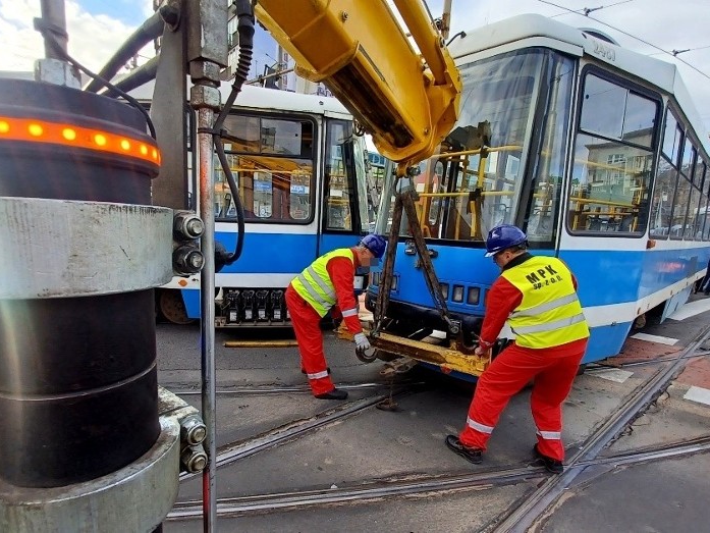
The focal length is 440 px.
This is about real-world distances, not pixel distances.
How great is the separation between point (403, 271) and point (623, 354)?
13.4ft

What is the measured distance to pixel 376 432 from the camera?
3628mm

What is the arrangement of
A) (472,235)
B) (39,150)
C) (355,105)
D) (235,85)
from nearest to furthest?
(39,150)
(235,85)
(355,105)
(472,235)

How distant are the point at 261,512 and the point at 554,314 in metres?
2.36

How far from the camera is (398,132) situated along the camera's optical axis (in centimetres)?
363

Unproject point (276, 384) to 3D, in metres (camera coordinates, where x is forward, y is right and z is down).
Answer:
(4.48, -0.82, 1.23)

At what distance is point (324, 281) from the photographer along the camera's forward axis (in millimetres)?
4317

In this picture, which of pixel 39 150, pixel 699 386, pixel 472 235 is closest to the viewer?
pixel 39 150

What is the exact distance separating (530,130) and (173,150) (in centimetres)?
333

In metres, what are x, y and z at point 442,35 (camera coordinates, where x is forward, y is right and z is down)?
(3.73, 0.73, -1.95)

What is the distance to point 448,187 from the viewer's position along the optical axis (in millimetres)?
4247

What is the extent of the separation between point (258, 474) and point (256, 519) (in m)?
0.41

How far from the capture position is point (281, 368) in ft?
16.3

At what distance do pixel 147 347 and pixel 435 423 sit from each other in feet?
11.0

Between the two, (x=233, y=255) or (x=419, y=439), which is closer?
(x=233, y=255)

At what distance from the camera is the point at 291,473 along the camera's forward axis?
9.83ft

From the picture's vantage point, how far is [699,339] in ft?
24.4

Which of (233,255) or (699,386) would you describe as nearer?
(233,255)

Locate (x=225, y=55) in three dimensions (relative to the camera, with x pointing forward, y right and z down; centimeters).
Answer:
(113, -34, -55)

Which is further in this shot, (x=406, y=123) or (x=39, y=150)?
(x=406, y=123)

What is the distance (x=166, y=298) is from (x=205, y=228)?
538 cm

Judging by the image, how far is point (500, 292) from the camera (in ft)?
10.6

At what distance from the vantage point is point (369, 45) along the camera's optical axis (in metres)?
2.92
